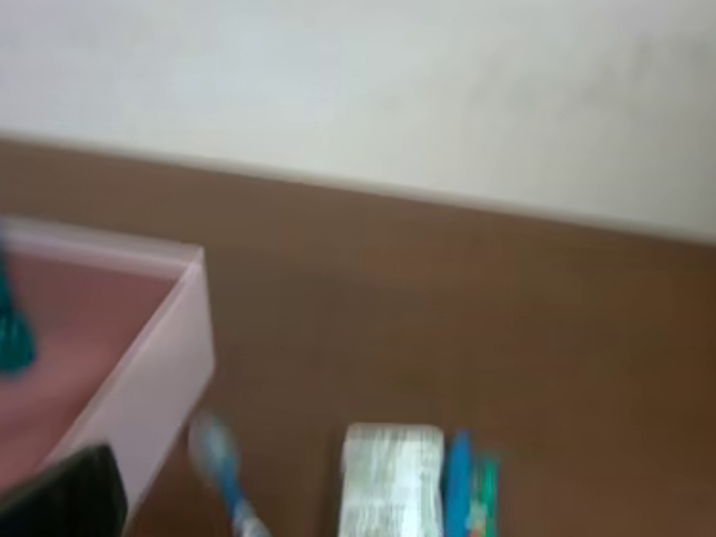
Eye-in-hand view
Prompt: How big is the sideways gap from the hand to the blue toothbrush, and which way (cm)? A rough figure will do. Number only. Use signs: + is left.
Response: 12

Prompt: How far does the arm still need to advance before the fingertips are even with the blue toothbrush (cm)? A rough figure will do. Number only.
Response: 19

